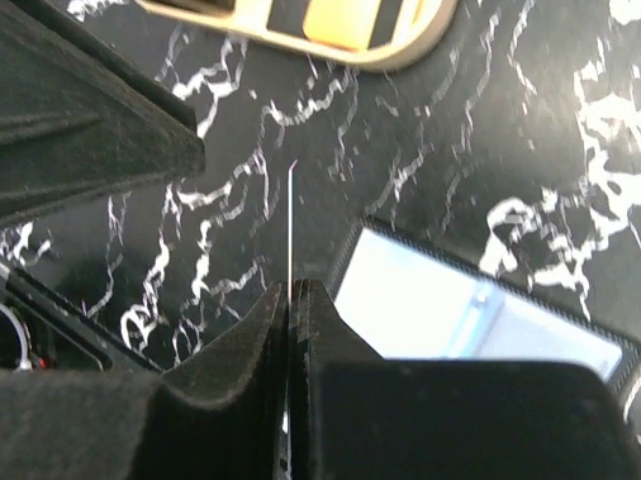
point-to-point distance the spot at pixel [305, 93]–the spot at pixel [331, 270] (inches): 4
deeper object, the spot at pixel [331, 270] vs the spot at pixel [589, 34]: spot at pixel [331, 270]
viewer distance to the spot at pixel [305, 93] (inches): 11
